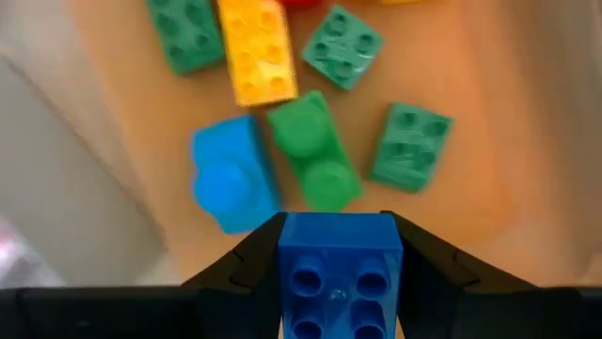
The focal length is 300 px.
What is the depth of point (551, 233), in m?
0.178
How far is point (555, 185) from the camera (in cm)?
16.8
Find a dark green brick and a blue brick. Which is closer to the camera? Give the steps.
Dark green brick: pixel (182, 18), depth: about 15.2 cm
Blue brick: pixel (340, 248), depth: about 7.6 cm
Compare the depths: 7.6 < 15.2
Answer: blue brick
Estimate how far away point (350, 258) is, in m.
0.076
